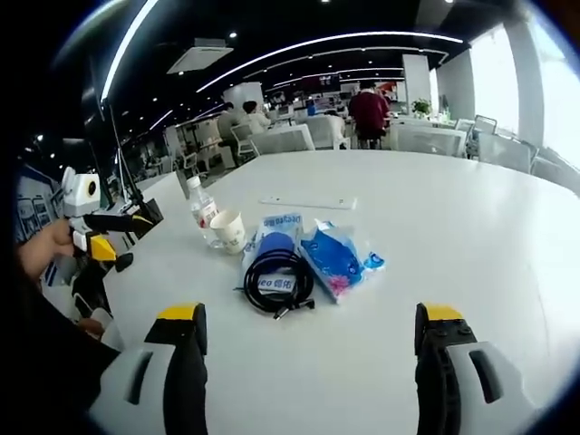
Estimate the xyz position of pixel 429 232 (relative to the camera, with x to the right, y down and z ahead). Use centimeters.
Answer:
(28.9, 3.0, 38.0)

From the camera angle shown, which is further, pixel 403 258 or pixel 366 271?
pixel 403 258

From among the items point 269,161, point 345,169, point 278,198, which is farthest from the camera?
point 269,161

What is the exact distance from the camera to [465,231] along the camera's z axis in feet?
1.16

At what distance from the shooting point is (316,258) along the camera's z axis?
33.2cm

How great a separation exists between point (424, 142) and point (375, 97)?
207.1cm

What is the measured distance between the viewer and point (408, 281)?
29.3cm

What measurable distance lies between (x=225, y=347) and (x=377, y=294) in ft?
0.88

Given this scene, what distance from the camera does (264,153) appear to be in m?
1.32

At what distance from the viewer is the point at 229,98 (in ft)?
12.75

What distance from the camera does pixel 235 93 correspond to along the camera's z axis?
3.82m

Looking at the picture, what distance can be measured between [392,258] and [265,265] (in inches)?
9.64

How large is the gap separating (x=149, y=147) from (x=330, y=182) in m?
5.73

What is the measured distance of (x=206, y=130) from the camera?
158.47 inches

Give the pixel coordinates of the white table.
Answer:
[472,227]

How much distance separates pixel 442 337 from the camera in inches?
2.23

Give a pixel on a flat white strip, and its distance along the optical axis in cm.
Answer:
(306, 203), 57.8 cm

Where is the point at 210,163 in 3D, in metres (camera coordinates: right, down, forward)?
(-2.233, -1.327, 3.988)

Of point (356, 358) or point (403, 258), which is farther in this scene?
point (403, 258)
